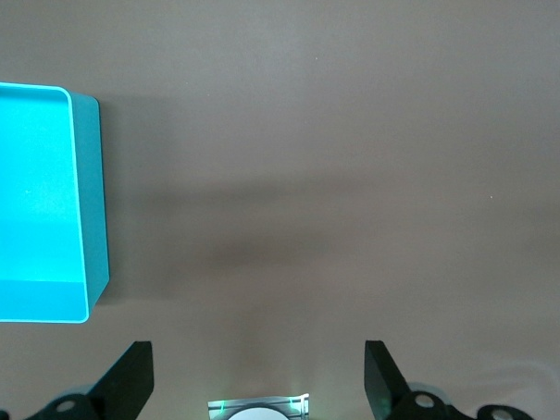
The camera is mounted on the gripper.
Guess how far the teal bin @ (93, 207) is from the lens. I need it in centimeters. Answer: 46.0 centimeters.
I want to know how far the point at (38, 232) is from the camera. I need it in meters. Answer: 0.513 meters.
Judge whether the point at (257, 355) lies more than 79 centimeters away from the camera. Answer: No.
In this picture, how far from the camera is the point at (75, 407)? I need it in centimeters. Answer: 10.3 centimeters.
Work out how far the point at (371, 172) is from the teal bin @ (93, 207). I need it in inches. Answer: 15.0 inches.
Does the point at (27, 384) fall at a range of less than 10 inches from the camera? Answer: No.
